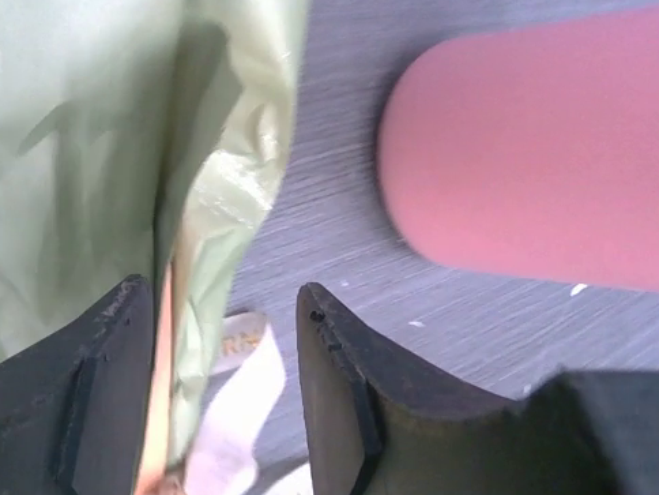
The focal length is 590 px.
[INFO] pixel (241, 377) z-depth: 24.4 centimeters.
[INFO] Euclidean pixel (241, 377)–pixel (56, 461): 18.2 centimeters.
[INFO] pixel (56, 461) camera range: 6.4 centimeters.
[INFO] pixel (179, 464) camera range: 20.6 centimeters.
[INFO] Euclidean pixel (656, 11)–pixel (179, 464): 24.7 centimeters.
